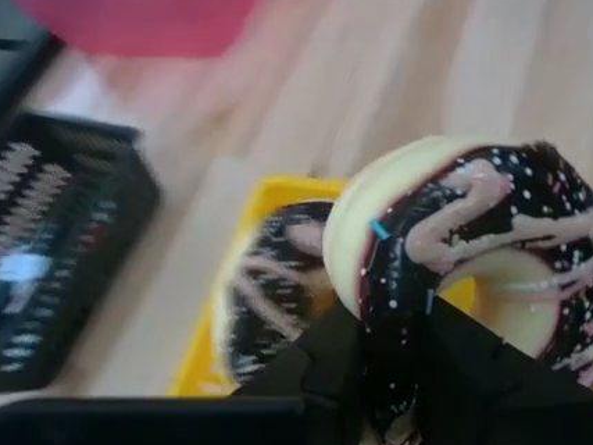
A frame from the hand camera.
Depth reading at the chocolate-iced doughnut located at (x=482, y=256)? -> 3.4 inches
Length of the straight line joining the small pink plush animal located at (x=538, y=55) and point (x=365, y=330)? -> I can't see the small pink plush animal here.
